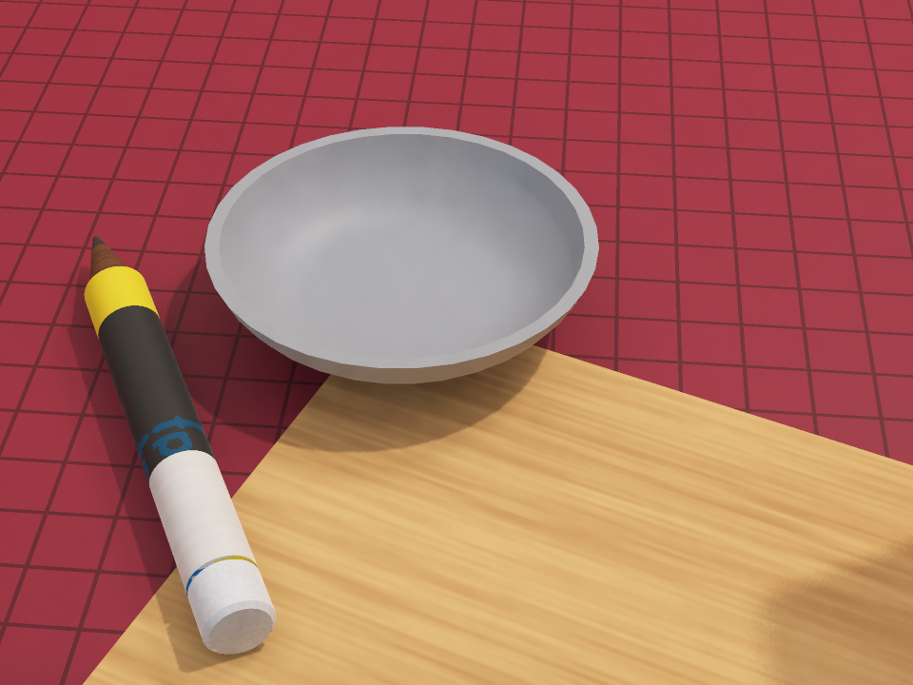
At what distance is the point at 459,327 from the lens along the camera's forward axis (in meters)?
0.34

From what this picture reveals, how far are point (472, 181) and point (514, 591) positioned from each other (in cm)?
11.2

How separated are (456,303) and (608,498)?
0.06m

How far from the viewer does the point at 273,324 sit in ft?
1.11

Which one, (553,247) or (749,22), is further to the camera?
(749,22)

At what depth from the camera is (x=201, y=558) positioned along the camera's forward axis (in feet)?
0.94

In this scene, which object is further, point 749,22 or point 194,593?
point 749,22

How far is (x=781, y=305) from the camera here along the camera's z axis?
14.11 inches

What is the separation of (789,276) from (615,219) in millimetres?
43

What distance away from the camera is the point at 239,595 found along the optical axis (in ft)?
0.91

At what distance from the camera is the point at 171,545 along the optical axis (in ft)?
0.96

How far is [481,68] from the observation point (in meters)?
0.43

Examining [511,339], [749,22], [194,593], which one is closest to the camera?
[194,593]

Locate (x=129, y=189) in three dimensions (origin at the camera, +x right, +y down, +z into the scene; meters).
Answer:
(-0.078, -0.037, 0.389)

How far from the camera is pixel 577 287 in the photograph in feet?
1.09

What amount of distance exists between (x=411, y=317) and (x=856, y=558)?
10.6cm

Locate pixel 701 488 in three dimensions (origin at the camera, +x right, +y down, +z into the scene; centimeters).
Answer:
(4.8, 2.8, 31.6)

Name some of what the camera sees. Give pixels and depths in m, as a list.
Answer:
- bowl (401, 253): 0.364 m
